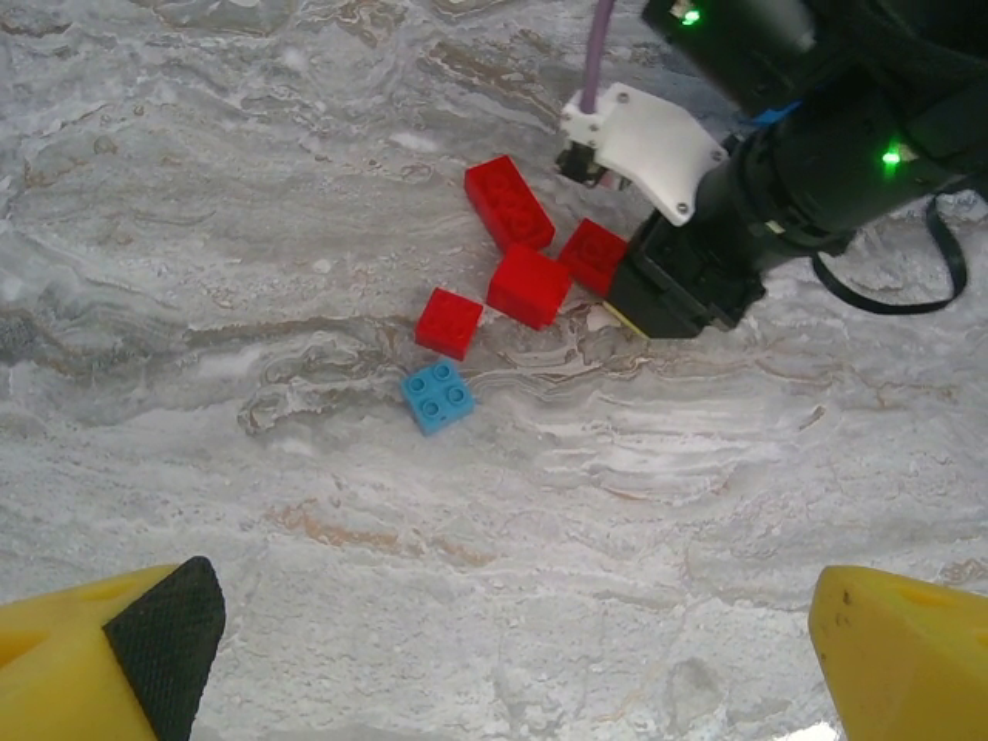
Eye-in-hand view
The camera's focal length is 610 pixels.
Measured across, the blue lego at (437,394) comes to 3.2 centimeters.
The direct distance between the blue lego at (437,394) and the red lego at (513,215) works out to 12.7 centimeters.
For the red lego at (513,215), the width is 3.7 centimeters.
